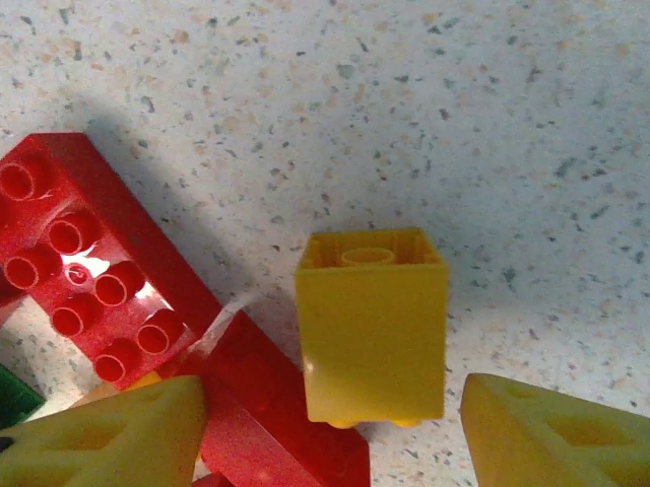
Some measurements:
Find which of the yellow brick at [372, 326] and the spot at [210, 215] lies farther from the camera.
the spot at [210, 215]
Find which of the spot at [509, 184] and the spot at [0, 341] lies farther from the camera.
the spot at [0, 341]
Measure the straight-line distance from the yellow brick at [372, 326] to the long red brick at [86, 274]. Answer in m.
0.073 m
For this image, determine the depth of the long red brick at [86, 274]. Answer in m.
0.100 m
